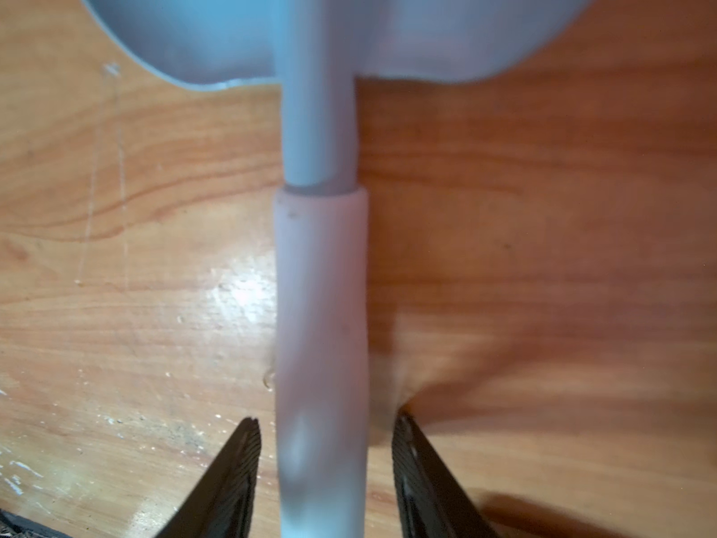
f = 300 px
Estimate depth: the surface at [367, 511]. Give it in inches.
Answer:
It's roughly 5.3 in from the lens.
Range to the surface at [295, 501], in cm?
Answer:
About 7.5 cm.
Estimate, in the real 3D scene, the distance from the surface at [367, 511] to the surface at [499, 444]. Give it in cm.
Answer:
Close to 7.5 cm.
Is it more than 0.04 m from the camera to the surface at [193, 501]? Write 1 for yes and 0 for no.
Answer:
1
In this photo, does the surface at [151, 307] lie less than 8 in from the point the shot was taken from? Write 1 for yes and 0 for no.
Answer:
1
